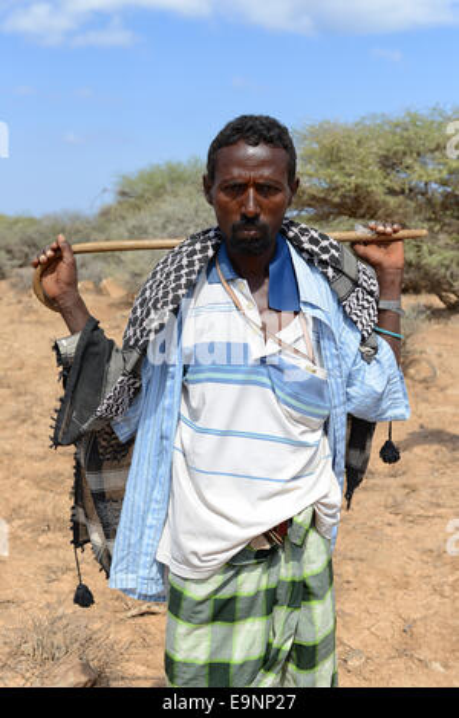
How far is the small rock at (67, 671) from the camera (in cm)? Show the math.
Opposite edges: (44, 679), (97, 678)
Actual size ~ 22.1 cm
Apparent size = sqrt((97 - 44)**2 + (679 - 678)**2) = 53 px
Focal length ~ 690 px
Depth = focal length * actual size / apparent size = 690 * 22.1 / 53 = 287.7 cm
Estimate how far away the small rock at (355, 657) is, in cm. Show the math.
Opposite edges: (342, 657), (365, 657)
Actual size ~ 10.7 cm
Apparent size = 365 - 342 = 23 px
Depth = focal length * actual size / apparent size = 690 * 10.7 / 23 = 321.0 cm
